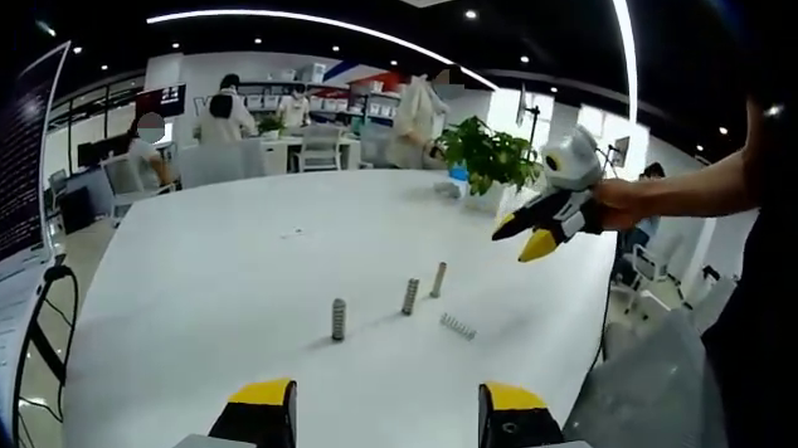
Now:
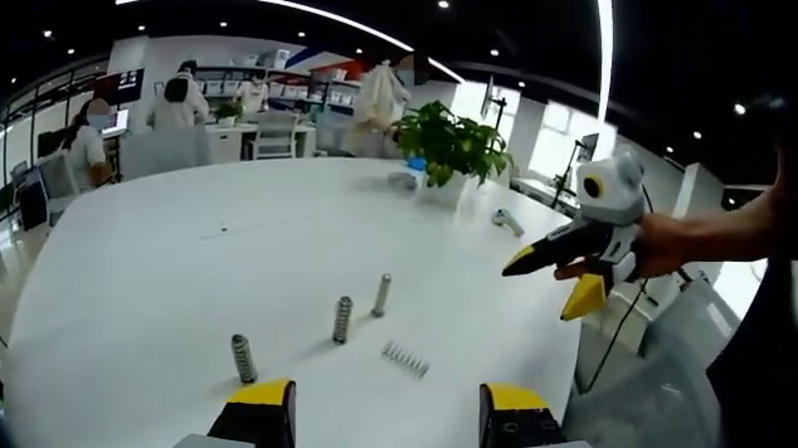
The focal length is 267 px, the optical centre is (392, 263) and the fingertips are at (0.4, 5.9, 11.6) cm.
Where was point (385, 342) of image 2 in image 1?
[441, 314]
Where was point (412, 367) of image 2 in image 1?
[462, 333]
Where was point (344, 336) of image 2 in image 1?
[411, 309]
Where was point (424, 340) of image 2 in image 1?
[472, 314]
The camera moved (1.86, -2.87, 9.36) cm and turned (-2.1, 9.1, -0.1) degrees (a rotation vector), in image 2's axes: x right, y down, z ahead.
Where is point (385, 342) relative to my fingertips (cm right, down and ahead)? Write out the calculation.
Match in image 1: (441, 314)
Lens distortion: small
Without the rotation = (441, 314) rotated by (2.1, -9.1, 0.1) degrees = (398, 303)
Parallax in y = 303 − 342 = -39 px
Pixels from centre = 303 − 263 = 40 px
Depth = (focal length × move down − pixels from centre × move ahead) / parallax = (267 × (-2.87) − 40 × 9.36) / (-39) = (-766.29 − 374.4) / (-39) = -1140.69 / (-39) = 29.2 cm
Right of the camera ≈ -0.7 cm
Down from the camera ≈ 9.0 cm
Offset = (right, down, depth) − fingertips = (-0.7, 9.0, 29.2) − (0.4, 5.9, 11.6) = (-1.1, 3.1, 17.6) cm
Would the fingertips close on that exact spot? no
